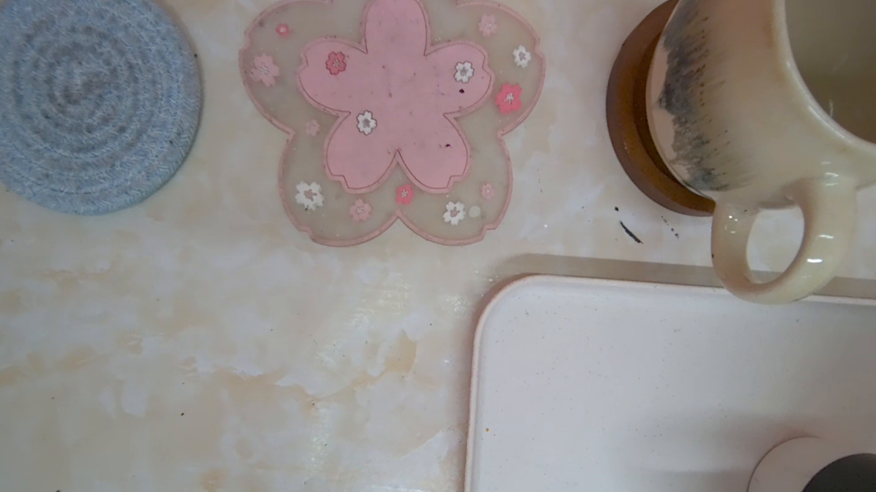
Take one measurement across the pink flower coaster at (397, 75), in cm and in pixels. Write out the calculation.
Physical size ≈ 13.8 cm
Edges: (286, 131), (538, 49)
Size in the image = sqrt((538 - 286)^2 + (131 - 49)^2) = 265 px
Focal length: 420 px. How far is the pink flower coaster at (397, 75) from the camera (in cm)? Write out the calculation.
Distance = focal length * physical size / size in the image = 420 * 13.8 / 265 = 21.9 cm
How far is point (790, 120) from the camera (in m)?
0.134
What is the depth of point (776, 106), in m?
0.134
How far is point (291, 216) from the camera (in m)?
0.213
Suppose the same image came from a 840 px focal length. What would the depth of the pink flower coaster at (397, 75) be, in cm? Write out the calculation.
Distance = focal length * physical size / size in the image = 840 * 13.8 / 265 = 43.7 cm
